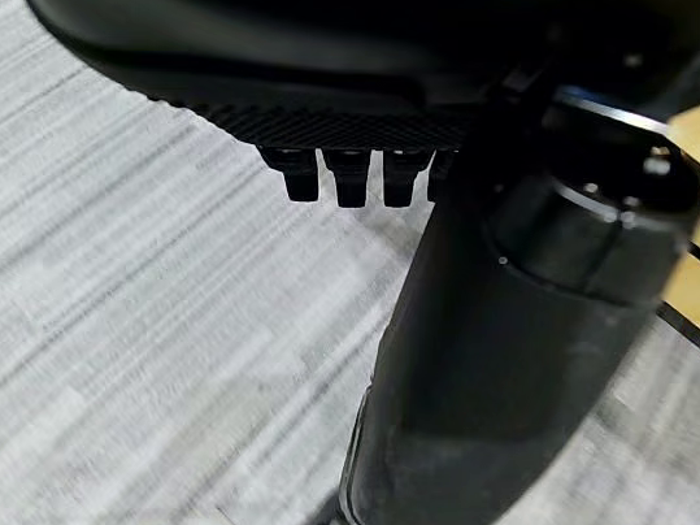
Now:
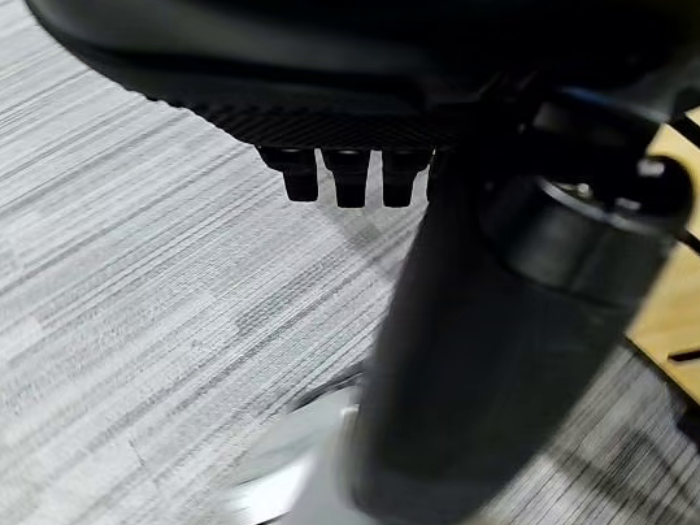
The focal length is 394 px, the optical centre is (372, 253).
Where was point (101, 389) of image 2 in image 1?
[170, 453]
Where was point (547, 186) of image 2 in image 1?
on the gripper
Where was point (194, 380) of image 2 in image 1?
[269, 425]
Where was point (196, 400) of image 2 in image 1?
[277, 448]
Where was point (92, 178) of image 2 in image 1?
[99, 215]
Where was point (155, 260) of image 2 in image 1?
[196, 301]
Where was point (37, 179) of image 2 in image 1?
[30, 224]
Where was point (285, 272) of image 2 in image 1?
[340, 296]
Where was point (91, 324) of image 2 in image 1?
[140, 383]
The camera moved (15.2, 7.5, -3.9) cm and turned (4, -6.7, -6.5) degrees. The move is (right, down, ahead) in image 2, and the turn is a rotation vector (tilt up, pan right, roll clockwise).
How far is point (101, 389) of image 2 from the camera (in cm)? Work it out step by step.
Match in image 1: (170, 453)
Lens distortion: small
Corrected for the turn = (170, 453) rotated by (-4, 6.7, 6.5) degrees = (197, 455)
Disparity in x = 197 - 101 = 96 px
Pixels from centre = 197 - 372 = -175 px
Depth = (focal length * move right - pixels from centre * move ahead) / disparity = (394 * 15.2 - (-175) * (-3.9)) / 96 = (5988.8 - 682.5) / 96 = 5306.3 / 96 = 55.3 cm
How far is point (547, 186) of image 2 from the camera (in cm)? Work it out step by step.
Match in image 1: it moves with the camera, so can't triangulate
Depth by eye ~ 4.7 cm
